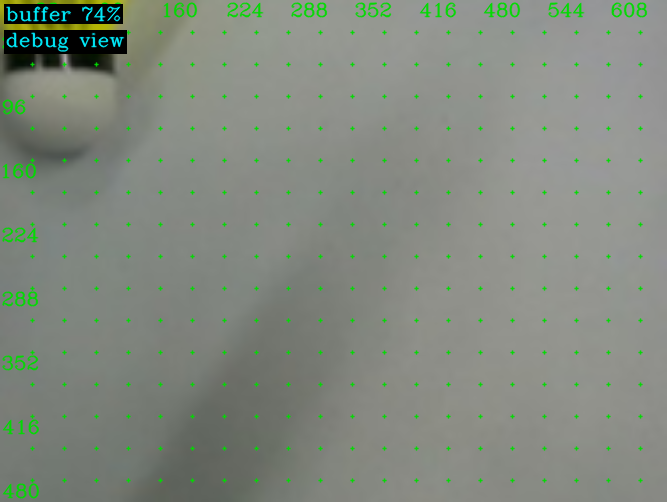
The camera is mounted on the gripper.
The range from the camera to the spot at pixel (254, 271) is 21.8 centimetres.
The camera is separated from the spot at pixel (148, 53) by 22.6 centimetres.
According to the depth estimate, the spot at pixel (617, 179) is 23.7 centimetres from the camera.
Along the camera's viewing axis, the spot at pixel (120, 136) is 22.0 centimetres out.
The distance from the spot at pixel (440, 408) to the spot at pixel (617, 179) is 8.1 centimetres.
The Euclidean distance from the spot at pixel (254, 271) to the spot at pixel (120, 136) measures 4.9 centimetres.
